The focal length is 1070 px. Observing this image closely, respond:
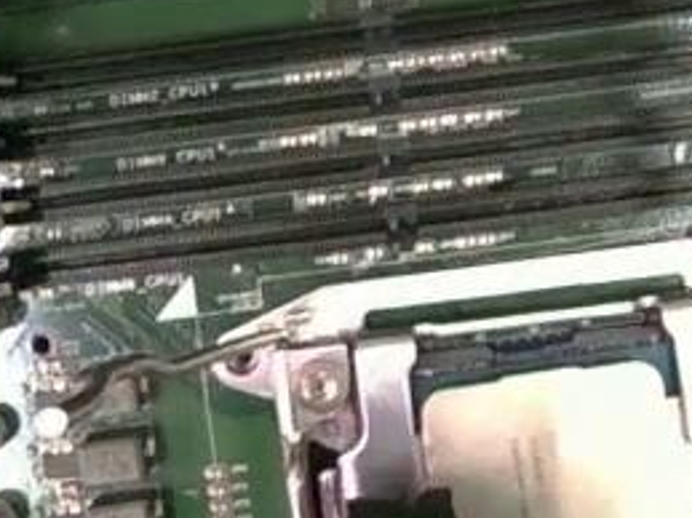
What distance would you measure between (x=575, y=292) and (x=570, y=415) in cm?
1.9

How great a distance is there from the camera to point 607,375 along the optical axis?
169 millimetres

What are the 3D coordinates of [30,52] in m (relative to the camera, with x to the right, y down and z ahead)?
(-0.051, -0.034, 0.170)

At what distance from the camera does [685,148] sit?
17.2cm

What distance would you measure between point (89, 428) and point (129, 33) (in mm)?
65

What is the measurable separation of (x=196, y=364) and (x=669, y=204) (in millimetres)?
81

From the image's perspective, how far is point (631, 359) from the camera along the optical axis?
170 millimetres

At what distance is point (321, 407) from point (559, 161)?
5.5 cm

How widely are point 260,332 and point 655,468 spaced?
66 mm

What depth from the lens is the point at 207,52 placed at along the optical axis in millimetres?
170

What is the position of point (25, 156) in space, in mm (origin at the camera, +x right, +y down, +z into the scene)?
(-52, -17, 170)

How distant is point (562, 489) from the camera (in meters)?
0.17

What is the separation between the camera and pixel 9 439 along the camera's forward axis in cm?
17.7

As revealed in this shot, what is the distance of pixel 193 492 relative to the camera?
17.9 centimetres

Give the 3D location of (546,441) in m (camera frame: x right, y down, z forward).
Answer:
(0.031, 0.028, 0.170)

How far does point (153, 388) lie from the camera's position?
0.580ft

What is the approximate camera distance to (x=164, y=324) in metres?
0.18

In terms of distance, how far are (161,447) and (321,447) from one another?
2.6cm
